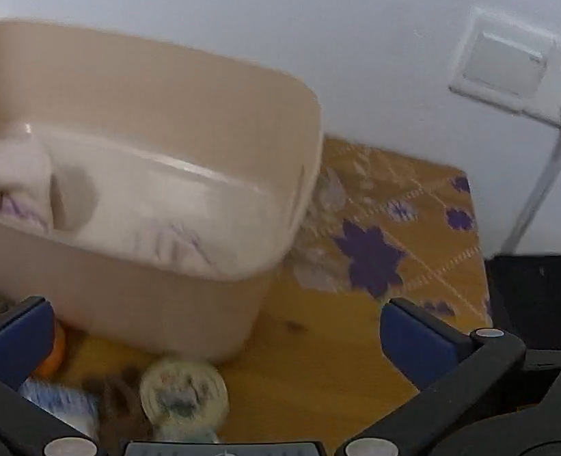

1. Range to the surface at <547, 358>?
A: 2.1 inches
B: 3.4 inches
B
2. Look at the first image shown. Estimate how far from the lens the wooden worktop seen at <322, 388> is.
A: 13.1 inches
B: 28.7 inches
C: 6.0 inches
A
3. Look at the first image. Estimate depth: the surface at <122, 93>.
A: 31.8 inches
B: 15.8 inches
B
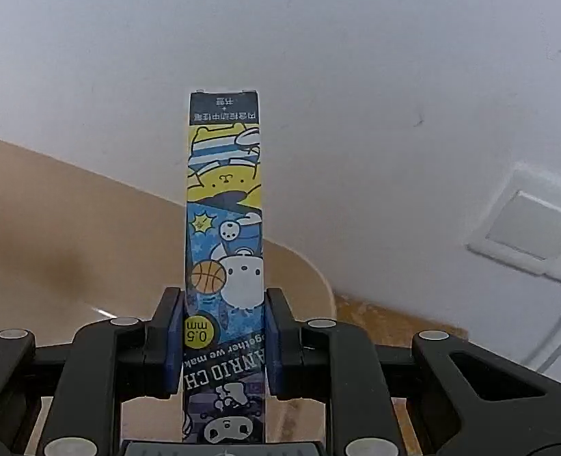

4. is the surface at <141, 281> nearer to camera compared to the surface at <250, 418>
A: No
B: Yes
A
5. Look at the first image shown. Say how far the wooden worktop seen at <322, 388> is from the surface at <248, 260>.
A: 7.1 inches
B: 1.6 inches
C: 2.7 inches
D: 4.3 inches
D
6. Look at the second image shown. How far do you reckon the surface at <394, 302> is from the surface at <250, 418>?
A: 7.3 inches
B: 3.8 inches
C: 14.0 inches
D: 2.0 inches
C
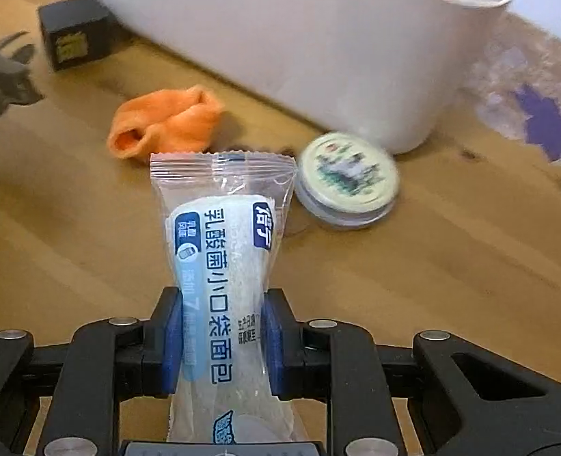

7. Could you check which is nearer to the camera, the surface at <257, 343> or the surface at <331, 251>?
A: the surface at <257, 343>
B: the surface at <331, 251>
A
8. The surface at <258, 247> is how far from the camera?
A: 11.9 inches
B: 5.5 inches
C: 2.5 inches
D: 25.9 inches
B
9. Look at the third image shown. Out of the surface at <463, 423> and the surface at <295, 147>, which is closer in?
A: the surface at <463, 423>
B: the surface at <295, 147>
A
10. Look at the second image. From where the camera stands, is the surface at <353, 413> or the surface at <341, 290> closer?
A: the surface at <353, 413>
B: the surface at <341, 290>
A
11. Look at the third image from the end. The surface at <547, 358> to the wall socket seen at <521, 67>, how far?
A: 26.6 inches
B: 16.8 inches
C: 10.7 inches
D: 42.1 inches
B
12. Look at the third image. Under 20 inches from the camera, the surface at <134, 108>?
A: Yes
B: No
A
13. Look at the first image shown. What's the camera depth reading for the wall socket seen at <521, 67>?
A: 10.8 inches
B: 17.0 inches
B
